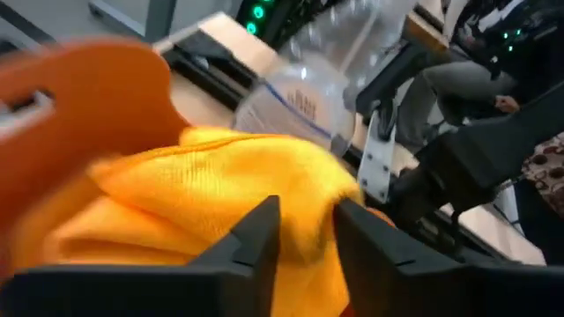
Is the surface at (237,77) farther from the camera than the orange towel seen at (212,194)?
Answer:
yes
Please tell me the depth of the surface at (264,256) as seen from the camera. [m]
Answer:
0.066 metres from the camera.
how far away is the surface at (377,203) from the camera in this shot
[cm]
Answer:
About 38.5 centimetres from the camera.
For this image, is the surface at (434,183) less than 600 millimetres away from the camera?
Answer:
yes
